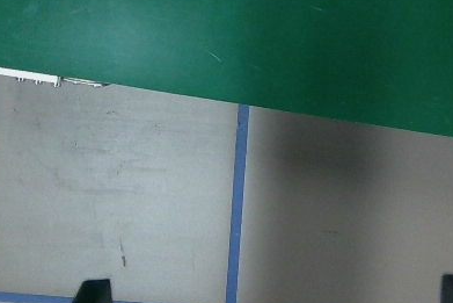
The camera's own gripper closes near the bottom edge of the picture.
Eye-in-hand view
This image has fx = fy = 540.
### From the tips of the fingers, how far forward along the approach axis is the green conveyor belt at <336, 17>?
About 25.8 centimeters, forward only.

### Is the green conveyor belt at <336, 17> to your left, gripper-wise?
No.

